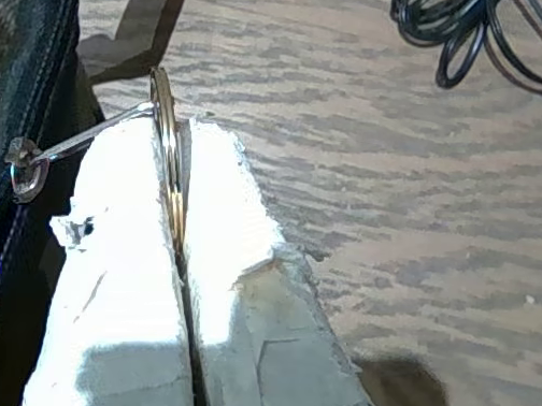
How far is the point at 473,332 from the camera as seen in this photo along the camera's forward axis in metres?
0.303

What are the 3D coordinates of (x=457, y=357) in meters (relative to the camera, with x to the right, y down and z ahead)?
(0.071, 0.061, 0.300)

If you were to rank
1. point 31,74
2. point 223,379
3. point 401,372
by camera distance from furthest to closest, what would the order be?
point 401,372 > point 31,74 > point 223,379

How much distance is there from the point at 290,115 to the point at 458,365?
123mm

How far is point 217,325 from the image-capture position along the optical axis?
0.282 ft

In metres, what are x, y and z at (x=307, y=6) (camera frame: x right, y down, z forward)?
(0.015, -0.090, 0.325)

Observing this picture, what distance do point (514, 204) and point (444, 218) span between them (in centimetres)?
2.9

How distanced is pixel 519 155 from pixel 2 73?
242 mm

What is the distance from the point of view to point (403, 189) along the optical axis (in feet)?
1.025

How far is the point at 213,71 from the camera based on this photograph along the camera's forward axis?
0.318 metres

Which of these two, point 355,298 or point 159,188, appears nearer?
point 159,188

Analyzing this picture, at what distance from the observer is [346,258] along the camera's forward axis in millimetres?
305

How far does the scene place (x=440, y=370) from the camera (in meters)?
0.299

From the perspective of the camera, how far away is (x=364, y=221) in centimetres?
30.9

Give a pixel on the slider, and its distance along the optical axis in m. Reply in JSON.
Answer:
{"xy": [27, 170], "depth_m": 0.132}

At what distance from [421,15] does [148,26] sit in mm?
121

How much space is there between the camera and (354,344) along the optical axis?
29.8 centimetres
